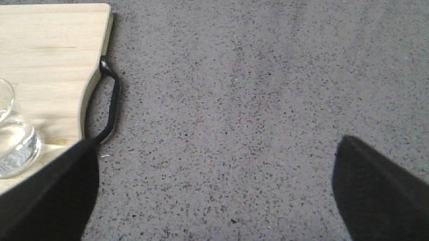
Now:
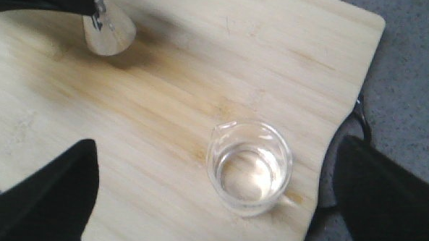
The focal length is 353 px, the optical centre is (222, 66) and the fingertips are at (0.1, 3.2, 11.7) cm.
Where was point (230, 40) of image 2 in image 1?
out of view
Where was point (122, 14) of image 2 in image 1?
out of view
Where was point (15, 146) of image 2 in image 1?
out of view
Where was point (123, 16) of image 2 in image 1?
out of view
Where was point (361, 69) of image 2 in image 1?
[98, 39]
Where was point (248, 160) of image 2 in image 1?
[4, 131]
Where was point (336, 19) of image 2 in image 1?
[69, 15]
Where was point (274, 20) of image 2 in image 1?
[15, 33]
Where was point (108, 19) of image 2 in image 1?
out of view
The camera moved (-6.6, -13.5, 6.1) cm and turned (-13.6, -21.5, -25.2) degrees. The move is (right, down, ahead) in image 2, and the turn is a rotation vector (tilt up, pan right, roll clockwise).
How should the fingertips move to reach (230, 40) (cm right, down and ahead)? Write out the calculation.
In image 1: out of view, so can't triangulate
Estimated depth ≈ 31.2 cm
Right of the camera = (x - centre x) * depth / focal length = (230 - 222) * 31.2 / 353 = 0.7 cm
Down from the camera = (y - centre y) * depth / focal length = (40 - 66) * 31.2 / 353 = -2.3 cm
From the fingertips = (right, down, depth) - fingertips = (0.7, -2.3, 31.2) - (0.1, 3.2, 11.7) = (0.6, -5.5, 19.5) cm
Would the fingertips close on that exact spot? no
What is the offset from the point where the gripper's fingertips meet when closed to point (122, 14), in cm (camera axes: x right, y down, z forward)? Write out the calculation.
In image 1: out of view, so can't triangulate
Estimated depth ≈ 27.1 cm
Right of the camera = (x - centre x) * depth / focal length = (122 - 222) * 27.1 / 353 = -7.7 cm
Down from the camera = (y - centre y) * depth / focal length = (14 - 66) * 27.1 / 353 = -4.0 cm
From the fingertips = (right, down, depth) - fingertips = (-7.7, -4.0, 27.1) - (0.1, 3.2, 11.7) = (-7.8, -7.2, 15.4) cm
Would the fingertips close on that exact spot? no
